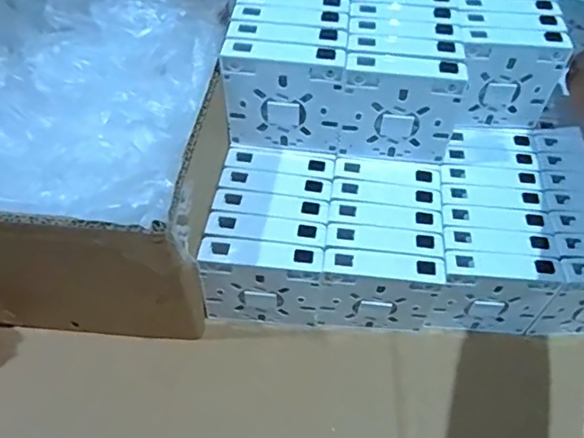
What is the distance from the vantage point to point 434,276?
1.169 ft

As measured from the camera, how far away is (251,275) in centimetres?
37.4

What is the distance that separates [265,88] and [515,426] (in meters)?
0.310

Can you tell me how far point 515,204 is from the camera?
39.6 centimetres

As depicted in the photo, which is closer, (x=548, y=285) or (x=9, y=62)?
(x=548, y=285)

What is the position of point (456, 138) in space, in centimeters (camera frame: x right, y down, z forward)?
(14.3, -6.9, 43.8)

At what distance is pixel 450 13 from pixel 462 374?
0.934ft

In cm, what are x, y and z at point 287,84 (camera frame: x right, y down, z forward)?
(-0.3, -9.6, 36.8)

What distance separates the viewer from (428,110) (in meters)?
0.372

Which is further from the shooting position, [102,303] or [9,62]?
[9,62]

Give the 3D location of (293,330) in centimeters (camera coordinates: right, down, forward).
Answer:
(0.2, 8.9, 42.3)

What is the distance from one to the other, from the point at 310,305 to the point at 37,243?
0.187 m

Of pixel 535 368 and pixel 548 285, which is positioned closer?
pixel 548 285

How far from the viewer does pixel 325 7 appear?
1.273 ft

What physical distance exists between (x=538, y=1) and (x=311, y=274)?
29.0cm

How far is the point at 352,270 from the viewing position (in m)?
0.361

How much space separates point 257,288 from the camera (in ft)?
1.265

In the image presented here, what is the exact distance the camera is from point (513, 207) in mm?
395

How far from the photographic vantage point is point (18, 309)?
1.290ft

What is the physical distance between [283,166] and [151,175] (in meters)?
0.109

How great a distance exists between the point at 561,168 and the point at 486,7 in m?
0.149
